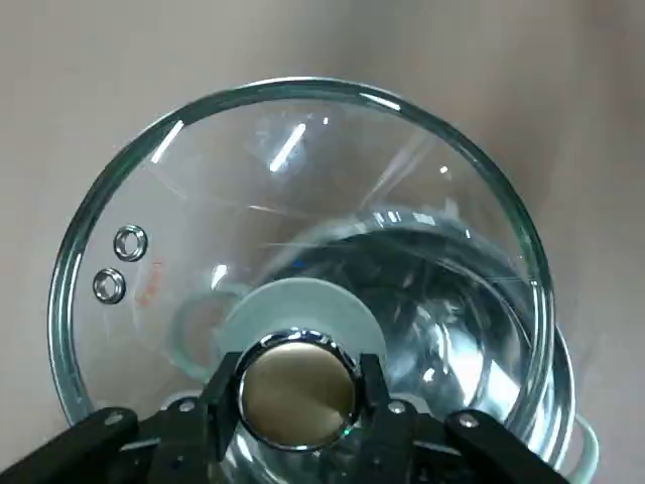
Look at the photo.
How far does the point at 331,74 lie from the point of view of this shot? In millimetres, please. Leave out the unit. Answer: 365
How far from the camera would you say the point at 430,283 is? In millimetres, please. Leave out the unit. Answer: 194
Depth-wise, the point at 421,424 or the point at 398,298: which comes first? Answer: point at 421,424
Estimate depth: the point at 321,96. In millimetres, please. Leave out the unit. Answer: 173
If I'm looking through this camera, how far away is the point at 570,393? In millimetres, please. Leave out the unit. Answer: 203
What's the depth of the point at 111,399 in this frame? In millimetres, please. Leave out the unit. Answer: 213
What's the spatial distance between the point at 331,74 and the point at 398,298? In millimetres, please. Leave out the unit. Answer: 254
